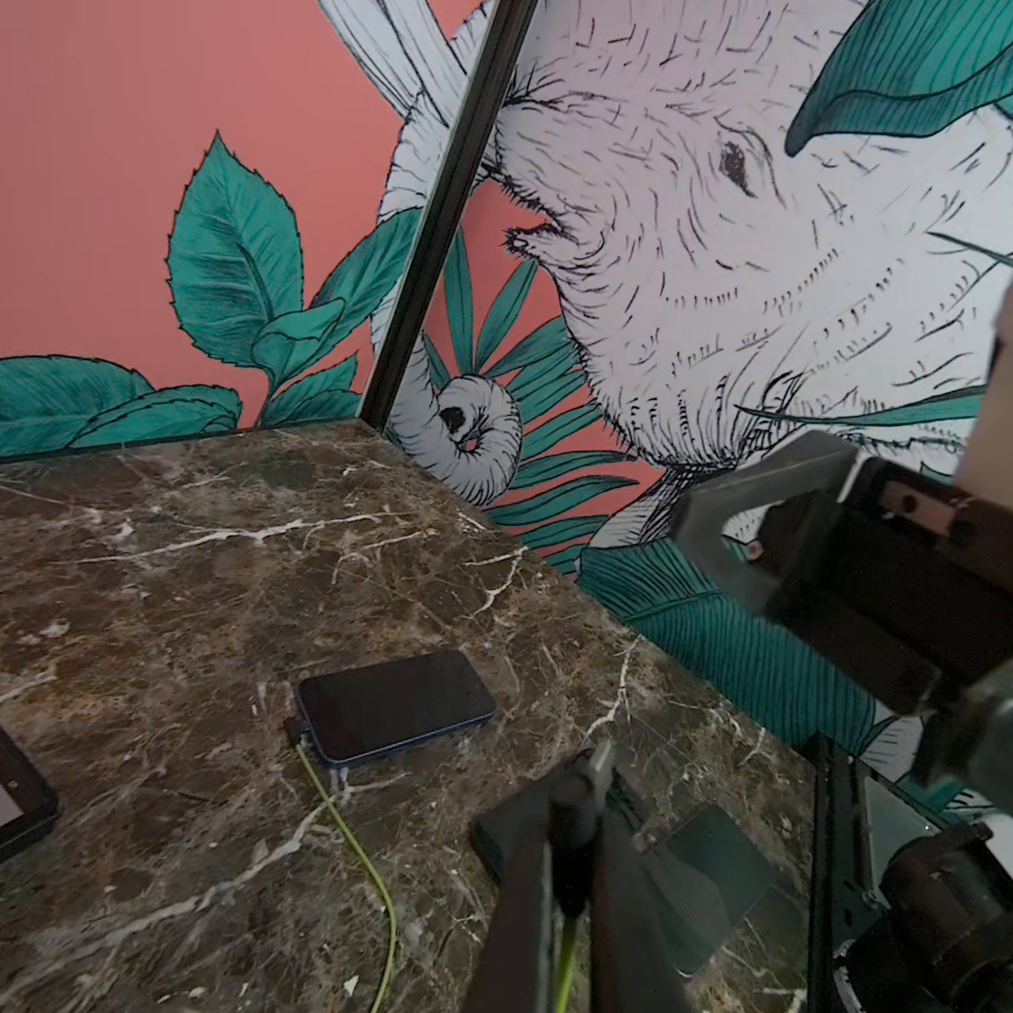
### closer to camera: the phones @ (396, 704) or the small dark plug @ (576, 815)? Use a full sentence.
Of the small dark plug @ (576, 815) and the phones @ (396, 704), the one nearer the lens is the small dark plug.

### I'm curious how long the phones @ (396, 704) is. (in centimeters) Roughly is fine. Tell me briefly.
Lengthwise, the phones @ (396, 704) comes in at around 14 cm.

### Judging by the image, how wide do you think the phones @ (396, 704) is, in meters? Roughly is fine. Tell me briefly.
Width-wise, the phones @ (396, 704) comes in at 0.07 m.

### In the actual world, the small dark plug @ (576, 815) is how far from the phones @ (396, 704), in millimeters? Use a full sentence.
distance from the small dark plug @ (576, 815) to the phones @ (396, 704) is roughly 401 mm

